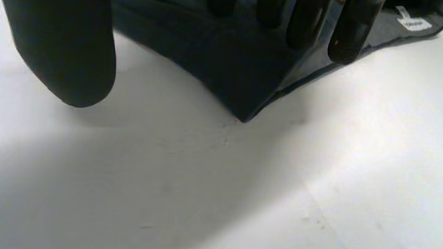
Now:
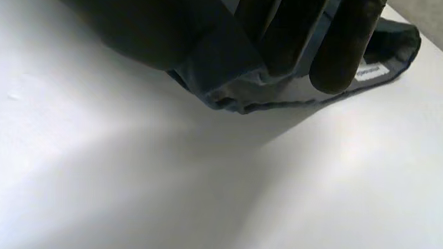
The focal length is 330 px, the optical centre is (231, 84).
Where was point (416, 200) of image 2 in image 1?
out of view
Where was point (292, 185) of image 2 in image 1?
[319, 137]
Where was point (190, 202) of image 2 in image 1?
[206, 137]
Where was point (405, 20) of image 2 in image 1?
hidden
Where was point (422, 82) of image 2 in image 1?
out of view
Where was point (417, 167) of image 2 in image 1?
out of view
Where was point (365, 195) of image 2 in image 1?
[398, 160]
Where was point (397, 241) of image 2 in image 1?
[431, 213]
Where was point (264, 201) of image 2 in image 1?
[288, 149]
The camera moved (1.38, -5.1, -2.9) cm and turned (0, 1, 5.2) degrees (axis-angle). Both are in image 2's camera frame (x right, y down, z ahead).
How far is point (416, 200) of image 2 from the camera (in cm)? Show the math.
In image 1: out of view, so can't triangulate
Depth ≈ 31.3 cm
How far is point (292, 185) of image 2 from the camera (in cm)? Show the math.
In image 1: (319, 137)
Lens distortion: small
Without the rotation = (319, 137) rotated by (0, -1, -5.2) degrees = (317, 129)
Shift in y = 129 - 185 = -56 px
Pixels from centre = 129 - 84 = 45 px
Depth = (focal length * move down - pixels from centre * move ahead) / shift = (330 * (-5.1) - 45 * (-2.9)) / (-56) = (-1683 - (-130.5)) / (-56) = -1552.5 / (-56) = 27.7 cm
